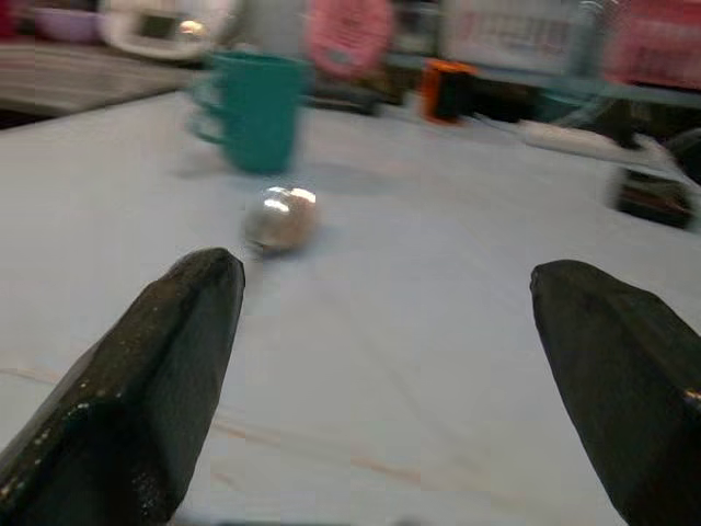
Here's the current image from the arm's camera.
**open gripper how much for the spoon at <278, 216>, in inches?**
1.9 in

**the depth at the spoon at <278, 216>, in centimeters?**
27.2 cm

